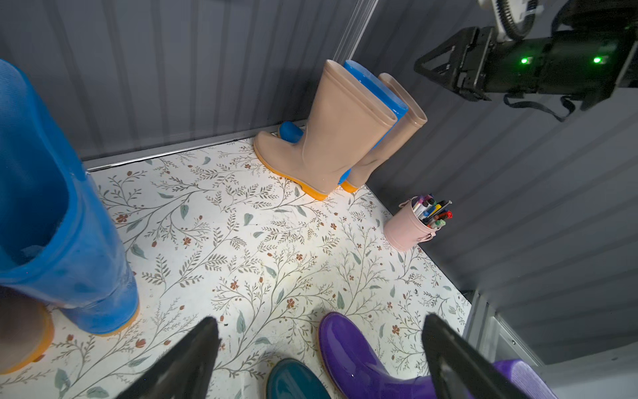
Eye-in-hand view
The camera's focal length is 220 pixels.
If the image were displayed upside down on a monitor, which of the beige boot at 351,119 or the bright blue rubber rain boot at 63,259 would a viewer see further down the screen? Format: JSON Answer: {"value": "the beige boot"}
With a barrier placed midway between the bright blue rubber rain boot at 63,259 and the beige boot at 351,119, which side of it in the image, left or right, would the arm reach to grab the bright blue rubber rain boot at 63,259? Format: JSON Answer: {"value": "left"}
Which has fewer pixel columns between it and the image's left edge: the beige boot at 351,119 or the bright blue rubber rain boot at 63,259? Format: JSON Answer: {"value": "the bright blue rubber rain boot"}
